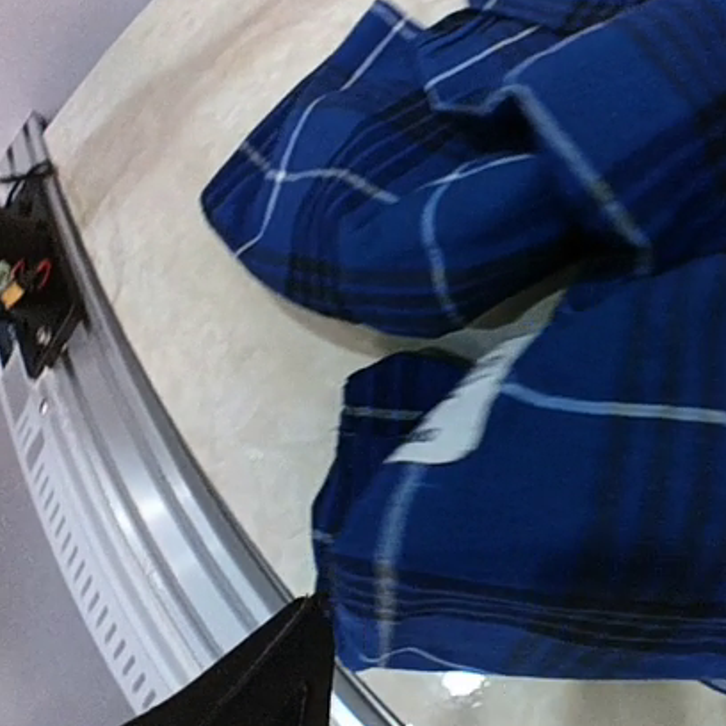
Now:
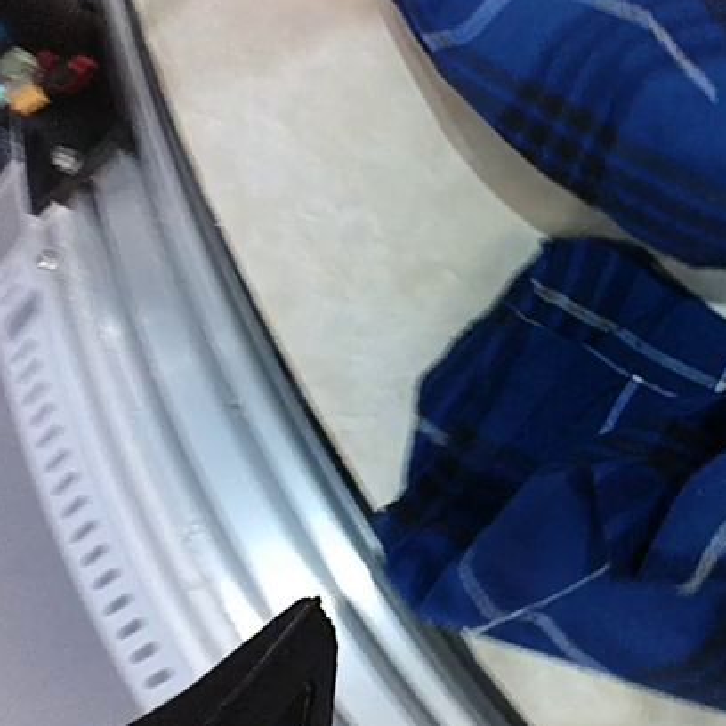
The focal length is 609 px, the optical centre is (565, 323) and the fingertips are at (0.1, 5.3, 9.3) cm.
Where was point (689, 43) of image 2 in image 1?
[379, 171]
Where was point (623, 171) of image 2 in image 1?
[350, 291]
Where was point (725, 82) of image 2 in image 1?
[406, 188]
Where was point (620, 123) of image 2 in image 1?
[338, 258]
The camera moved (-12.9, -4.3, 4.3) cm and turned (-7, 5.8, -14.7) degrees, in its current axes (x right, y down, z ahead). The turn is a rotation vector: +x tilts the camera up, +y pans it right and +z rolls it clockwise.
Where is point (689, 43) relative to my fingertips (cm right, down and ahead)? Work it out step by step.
Same point in image 1: (379, 171)
Lens distortion: too large to triangulate
Estimated depth ≈ 16.6 cm
Right of the camera ≈ 3.7 cm
Down from the camera ≈ -8.4 cm
Offset = (right, down, depth) − fingertips = (3.7, -8.4, 16.6) − (0.1, 5.3, 9.3) = (3.6, -13.7, 7.3) cm
If I closed now, would that point be between the fingertips? no
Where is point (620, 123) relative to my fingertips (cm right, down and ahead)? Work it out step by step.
Same point in image 1: (338, 258)
Lens distortion: too large to triangulate
Estimated depth ≈ 15.8 cm
Right of the camera ≈ 1.5 cm
Down from the camera ≈ -5.4 cm
Offset = (right, down, depth) − fingertips = (1.5, -5.4, 15.8) − (0.1, 5.3, 9.3) = (1.4, -10.7, 6.5) cm
If I closed now, would that point be between the fingertips? no
